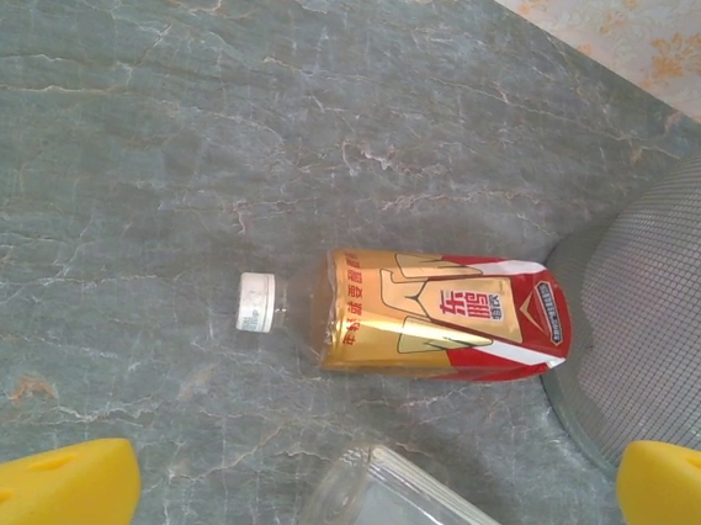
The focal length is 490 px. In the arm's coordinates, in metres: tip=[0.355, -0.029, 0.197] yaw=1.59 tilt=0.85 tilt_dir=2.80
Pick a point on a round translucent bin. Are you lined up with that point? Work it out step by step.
Round translucent bin: pixel (679, 295)
Going straight down, the gripper lands at: (253, 456)
Error right in the picture ≈ 0.188 m
Error up in the picture ≈ 0.074 m
Picture right, in the arm's axes = (cos(yaw), sin(yaw)) = (cos(1.59), sin(1.59)) = (-0.019, 1.000)
Picture up, in the arm's axes = (-sin(yaw), cos(yaw)) = (-1.000, -0.019)
Move = error right · picture right + error up · picture up = 0.188 · (-0.019, 1.000) + 0.074 · (-1.000, -0.019) = (-0.078, 0.187) m
New position = tip + move = (0.355, -0.029) + (-0.078, 0.187) = (0.277, 0.158) m
Length of the move = √((-0.078)² + 0.187²) = 0.203 m
Lined up (within 0.02 m)? 0.203 ≥ 0.02, so no
